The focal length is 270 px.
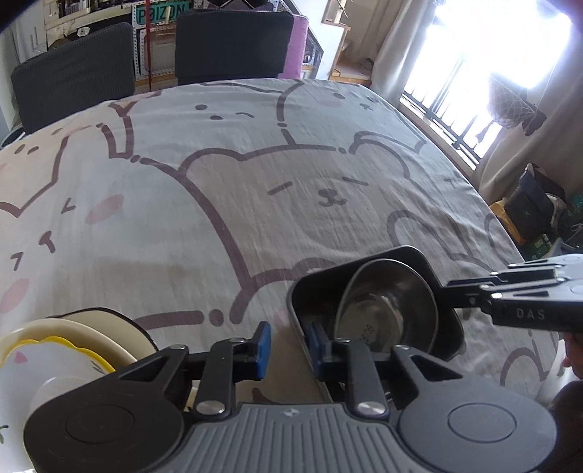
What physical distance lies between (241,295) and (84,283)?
145 mm

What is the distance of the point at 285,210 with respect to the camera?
0.268 metres

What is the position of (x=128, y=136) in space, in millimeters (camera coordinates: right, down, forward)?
(-222, -170, 281)

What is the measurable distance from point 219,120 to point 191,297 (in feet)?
0.850

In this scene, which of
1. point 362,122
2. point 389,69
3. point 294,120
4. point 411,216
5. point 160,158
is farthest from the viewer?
point 389,69

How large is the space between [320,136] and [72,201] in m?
0.330

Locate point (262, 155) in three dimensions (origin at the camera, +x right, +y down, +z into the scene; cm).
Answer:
(-4.0, -12.9, 30.4)

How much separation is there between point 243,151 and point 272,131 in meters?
0.062

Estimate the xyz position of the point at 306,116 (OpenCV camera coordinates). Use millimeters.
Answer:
(18, -228, 375)

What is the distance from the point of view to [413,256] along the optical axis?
211 mm

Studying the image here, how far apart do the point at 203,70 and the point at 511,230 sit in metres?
1.802

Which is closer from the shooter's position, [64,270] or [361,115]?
[64,270]

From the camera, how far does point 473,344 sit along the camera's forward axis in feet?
0.778

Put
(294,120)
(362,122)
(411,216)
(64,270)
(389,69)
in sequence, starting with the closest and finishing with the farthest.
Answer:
(64,270) < (411,216) < (294,120) < (362,122) < (389,69)

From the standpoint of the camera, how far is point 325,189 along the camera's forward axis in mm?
295

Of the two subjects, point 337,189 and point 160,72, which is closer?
point 337,189

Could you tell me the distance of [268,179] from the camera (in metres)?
0.285

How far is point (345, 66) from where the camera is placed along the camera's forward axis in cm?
204.8

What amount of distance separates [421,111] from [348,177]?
2486 millimetres

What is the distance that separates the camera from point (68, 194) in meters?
0.220

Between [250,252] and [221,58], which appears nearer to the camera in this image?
[250,252]

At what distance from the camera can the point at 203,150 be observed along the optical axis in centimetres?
29.0

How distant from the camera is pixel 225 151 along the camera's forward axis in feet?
0.968
